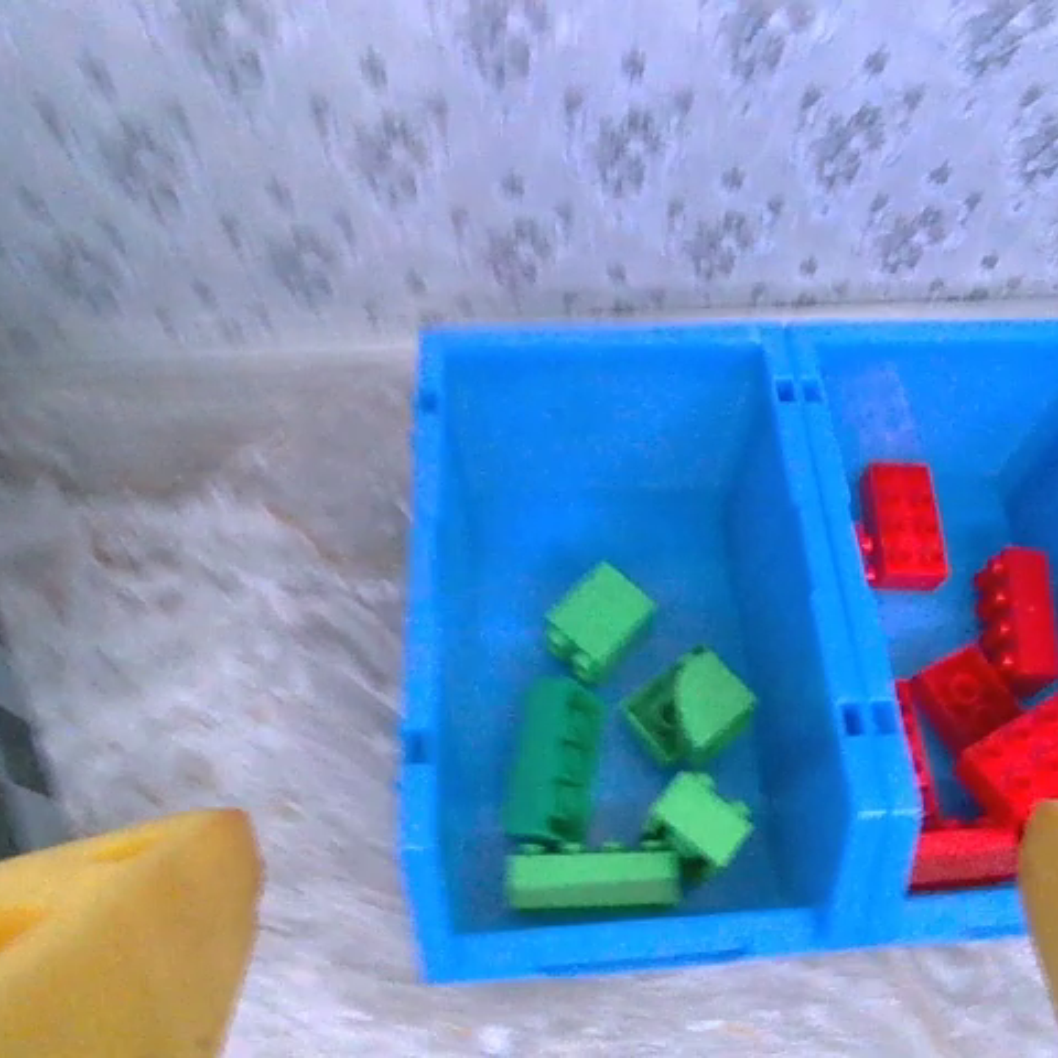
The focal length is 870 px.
Which way the red lego at pixel x=900, y=494 moves to reach the green brick at pixel x=605, y=611, left or right in the image: left.
Moving the red lego at pixel x=900, y=494 over to the blue tray at pixel x=693, y=457 requires a horizontal shift in the frame to the left.
